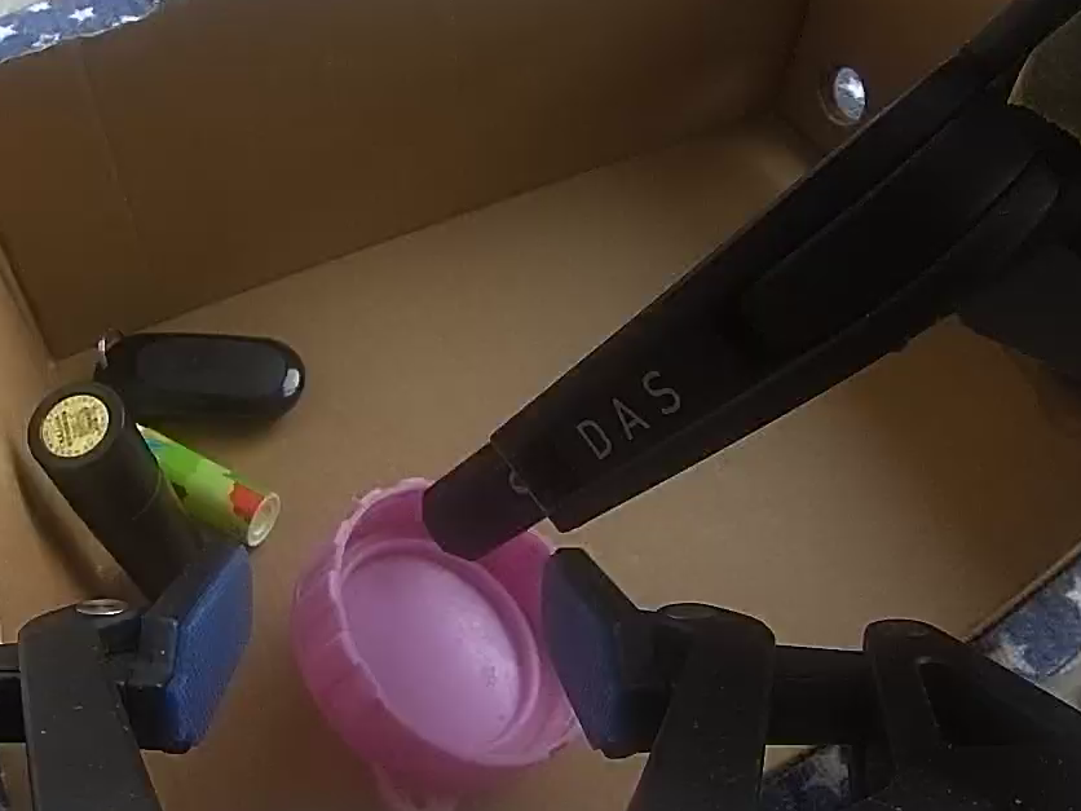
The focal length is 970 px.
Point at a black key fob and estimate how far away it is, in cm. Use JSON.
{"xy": [207, 374], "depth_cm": 26.8}
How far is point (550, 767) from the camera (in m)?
0.207
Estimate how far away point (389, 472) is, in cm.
26.2
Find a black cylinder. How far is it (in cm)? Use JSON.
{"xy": [117, 483], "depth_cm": 19.2}
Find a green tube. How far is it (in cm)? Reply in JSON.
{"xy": [217, 489], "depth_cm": 24.4}
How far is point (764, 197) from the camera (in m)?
0.324
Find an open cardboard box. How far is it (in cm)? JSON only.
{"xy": [393, 69], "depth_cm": 26.8}
